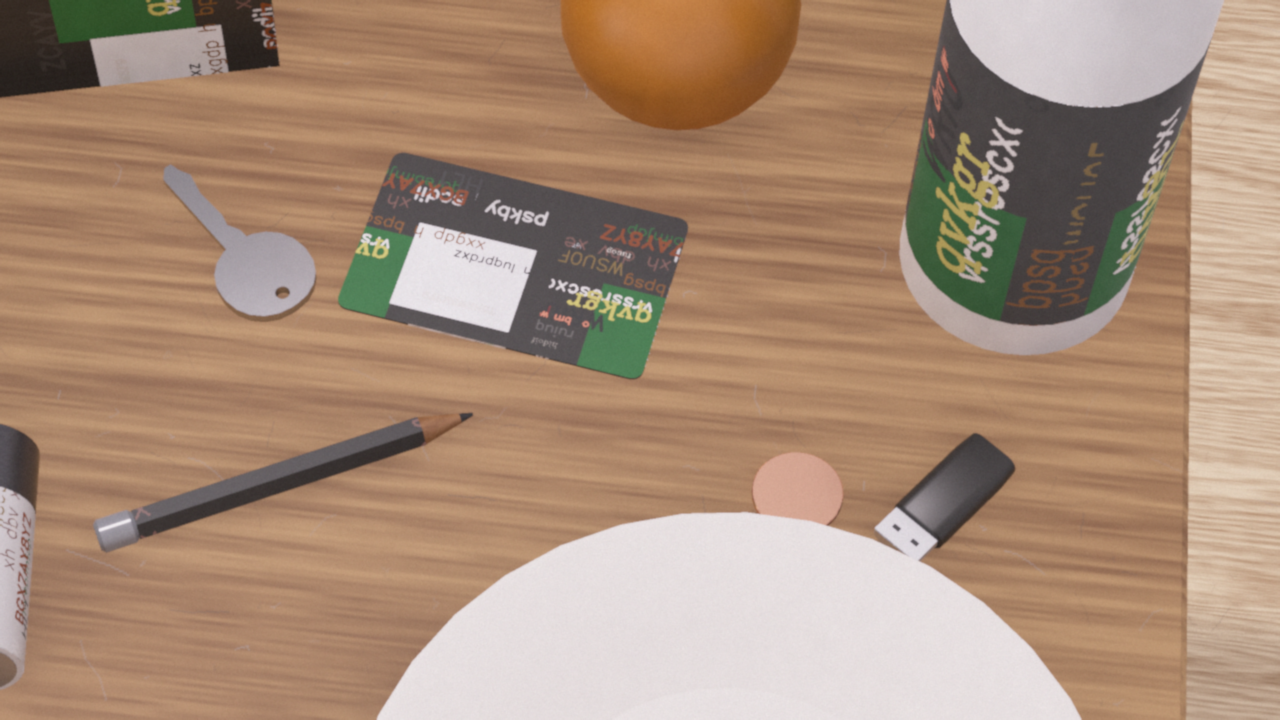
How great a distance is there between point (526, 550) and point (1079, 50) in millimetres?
193

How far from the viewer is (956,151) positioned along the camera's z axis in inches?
27.04

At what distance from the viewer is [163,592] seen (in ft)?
2.29

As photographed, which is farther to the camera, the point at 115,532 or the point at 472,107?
the point at 472,107

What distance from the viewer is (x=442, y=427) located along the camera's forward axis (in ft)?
2.36

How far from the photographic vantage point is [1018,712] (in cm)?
66.8

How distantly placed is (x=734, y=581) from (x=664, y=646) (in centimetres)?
2.4

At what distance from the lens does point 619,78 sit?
2.426 ft

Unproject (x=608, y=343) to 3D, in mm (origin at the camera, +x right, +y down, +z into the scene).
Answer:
(-9, -4, 740)

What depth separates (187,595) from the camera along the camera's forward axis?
2.290 ft

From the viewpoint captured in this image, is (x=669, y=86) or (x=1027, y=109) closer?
(x=1027, y=109)

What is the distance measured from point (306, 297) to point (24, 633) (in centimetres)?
12.6

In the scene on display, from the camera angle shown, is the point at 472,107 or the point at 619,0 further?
the point at 472,107

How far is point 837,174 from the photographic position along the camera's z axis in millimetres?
772

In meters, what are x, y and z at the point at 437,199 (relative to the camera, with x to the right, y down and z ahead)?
(-0.056, -0.045, 0.763)

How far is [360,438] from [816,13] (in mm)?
195

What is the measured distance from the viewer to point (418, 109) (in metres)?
0.78
